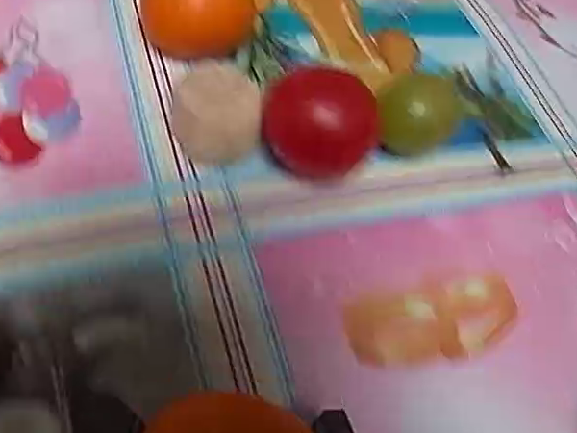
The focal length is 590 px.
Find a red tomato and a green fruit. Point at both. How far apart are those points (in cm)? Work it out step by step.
Red tomato: pixel (321, 114), depth ~ 14.1 cm
Green fruit: pixel (417, 109), depth ~ 15.5 cm
Gap across the image ~ 3.1 cm
Depth gap = 15.5 - 14.1 = 1.4 cm
Distance = sqrt(gap across the image**2 + depth gap**2) = sqrt(3.1**2 + 1.4**2) = 3.4 cm
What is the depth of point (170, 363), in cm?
13.3
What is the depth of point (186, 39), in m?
0.163
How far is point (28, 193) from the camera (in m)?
0.149
